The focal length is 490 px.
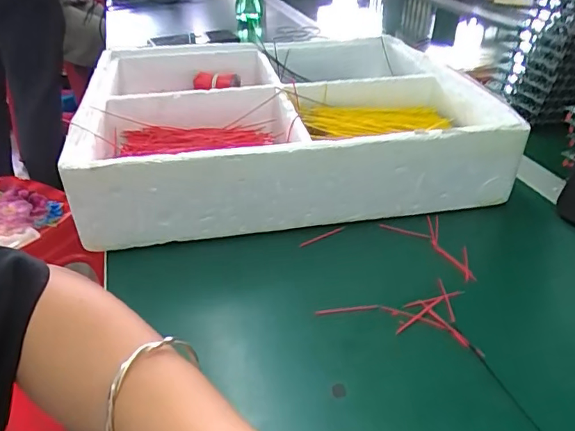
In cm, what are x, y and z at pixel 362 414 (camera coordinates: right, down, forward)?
(4.3, 11.5, 28.3)

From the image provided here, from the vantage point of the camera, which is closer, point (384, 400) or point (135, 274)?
point (384, 400)

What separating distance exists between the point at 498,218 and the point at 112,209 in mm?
336

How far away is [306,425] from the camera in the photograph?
280mm

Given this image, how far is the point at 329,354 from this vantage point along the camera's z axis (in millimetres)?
311

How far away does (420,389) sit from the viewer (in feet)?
0.960

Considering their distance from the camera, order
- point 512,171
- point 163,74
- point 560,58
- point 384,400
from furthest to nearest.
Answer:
1. point 163,74
2. point 560,58
3. point 512,171
4. point 384,400

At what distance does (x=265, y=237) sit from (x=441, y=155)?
15.9 cm

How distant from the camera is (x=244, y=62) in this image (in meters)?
0.598

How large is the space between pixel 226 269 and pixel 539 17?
0.499 m

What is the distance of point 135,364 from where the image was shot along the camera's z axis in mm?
236

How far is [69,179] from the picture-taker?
0.363 meters

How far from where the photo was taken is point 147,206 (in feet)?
1.267

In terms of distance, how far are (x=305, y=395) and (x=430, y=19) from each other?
4.136 feet

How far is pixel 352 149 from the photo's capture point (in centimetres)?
38.1

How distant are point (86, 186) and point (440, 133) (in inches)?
10.93

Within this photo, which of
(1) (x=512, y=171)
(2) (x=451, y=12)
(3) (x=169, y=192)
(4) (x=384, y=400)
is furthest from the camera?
(2) (x=451, y=12)

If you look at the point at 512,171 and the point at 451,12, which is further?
the point at 451,12

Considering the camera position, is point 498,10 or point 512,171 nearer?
point 512,171

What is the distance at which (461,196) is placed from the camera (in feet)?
1.404

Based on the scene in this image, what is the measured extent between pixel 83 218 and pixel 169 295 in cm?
9.4

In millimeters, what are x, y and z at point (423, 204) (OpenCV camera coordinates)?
(117, -10, 425)

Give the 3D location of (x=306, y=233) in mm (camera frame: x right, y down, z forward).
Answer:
(16, 15, 420)
